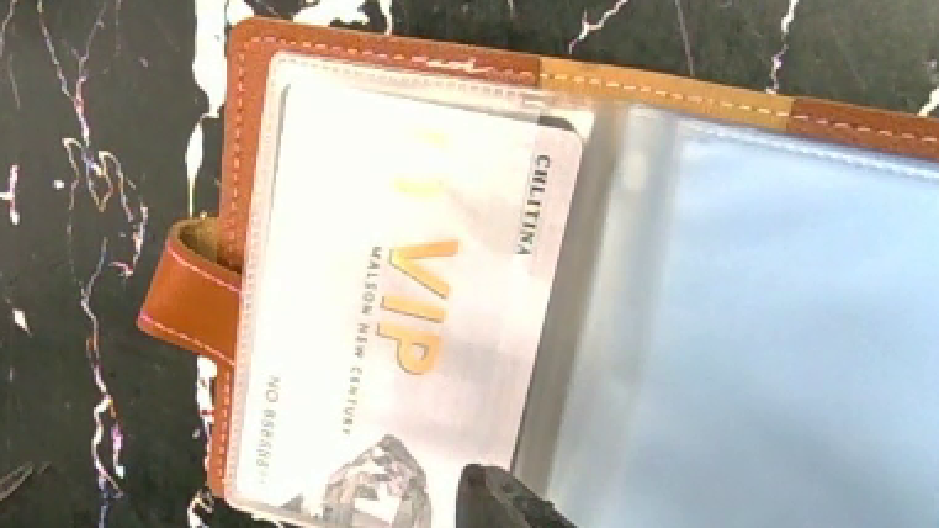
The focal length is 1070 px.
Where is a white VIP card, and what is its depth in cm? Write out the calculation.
Location: (415, 191)
Edges: (247, 283), (535, 349)
Size in pixels = √((535 - 247)² + (349 - 283)²) = 295 px
True size ≈ 5.6 cm
Distance = focal length × true size / size in pixels = 1070 × 5.6 / 295 = 20.3 cm
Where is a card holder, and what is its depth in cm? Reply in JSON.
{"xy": [881, 299], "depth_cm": 16.0}
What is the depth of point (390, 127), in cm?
18.8
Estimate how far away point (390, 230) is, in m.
0.19
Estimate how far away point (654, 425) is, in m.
0.19
